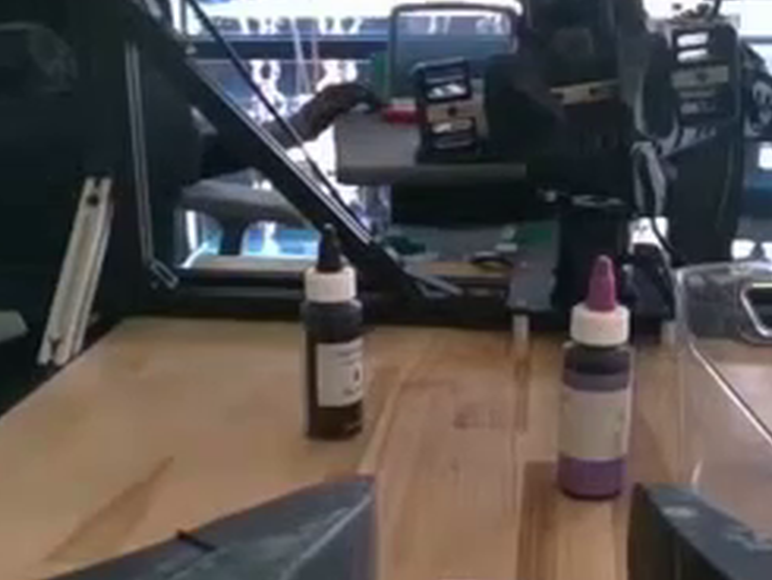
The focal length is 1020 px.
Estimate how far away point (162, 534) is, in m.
0.496
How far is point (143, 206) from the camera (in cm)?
78.6
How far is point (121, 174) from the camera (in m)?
0.776
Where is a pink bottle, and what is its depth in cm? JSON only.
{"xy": [593, 411], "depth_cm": 50.5}
